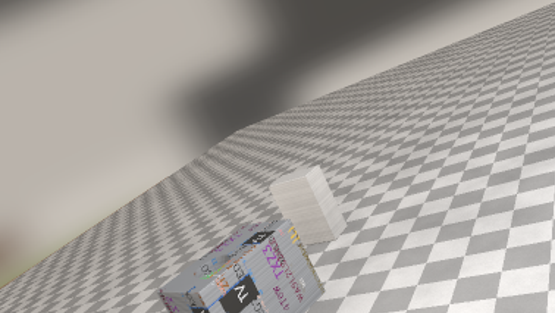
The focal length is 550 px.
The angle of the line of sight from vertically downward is 80 degrees.
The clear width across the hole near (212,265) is 2.3 cm.
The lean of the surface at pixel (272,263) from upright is 0 degrees.
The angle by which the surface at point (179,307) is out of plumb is 0 degrees.
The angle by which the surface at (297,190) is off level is 90 degrees.
